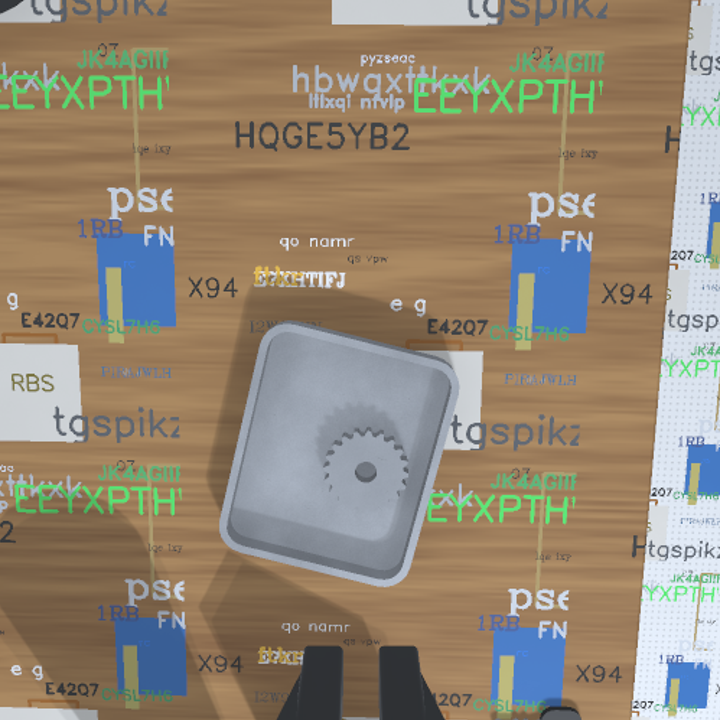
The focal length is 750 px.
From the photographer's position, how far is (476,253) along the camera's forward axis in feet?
1.27

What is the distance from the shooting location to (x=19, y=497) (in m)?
0.42

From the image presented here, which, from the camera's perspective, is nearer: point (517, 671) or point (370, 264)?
point (370, 264)

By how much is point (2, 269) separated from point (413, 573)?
0.905 feet

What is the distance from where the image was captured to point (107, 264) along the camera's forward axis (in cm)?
39.2

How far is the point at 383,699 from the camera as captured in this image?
104 millimetres

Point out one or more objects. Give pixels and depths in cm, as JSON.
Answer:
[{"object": "tray", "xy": [297, 436], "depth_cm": 40.2}, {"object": "gear", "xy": [372, 485], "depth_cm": 39.7}]

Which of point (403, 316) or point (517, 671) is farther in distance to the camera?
point (517, 671)

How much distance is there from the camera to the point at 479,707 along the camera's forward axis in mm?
430

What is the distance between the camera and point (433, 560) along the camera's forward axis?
415 millimetres

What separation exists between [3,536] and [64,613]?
0.06 metres

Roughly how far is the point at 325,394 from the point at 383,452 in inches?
1.70

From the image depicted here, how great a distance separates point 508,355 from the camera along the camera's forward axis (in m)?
0.40

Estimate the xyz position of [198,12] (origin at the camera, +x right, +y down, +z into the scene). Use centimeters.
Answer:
(-8.0, -17.2, 37.0)

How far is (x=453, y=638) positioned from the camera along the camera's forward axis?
42.3 cm

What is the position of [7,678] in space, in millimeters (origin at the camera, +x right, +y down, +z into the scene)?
(-205, 186, 435)

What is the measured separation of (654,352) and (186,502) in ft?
0.87

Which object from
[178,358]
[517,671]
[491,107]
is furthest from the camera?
[517,671]
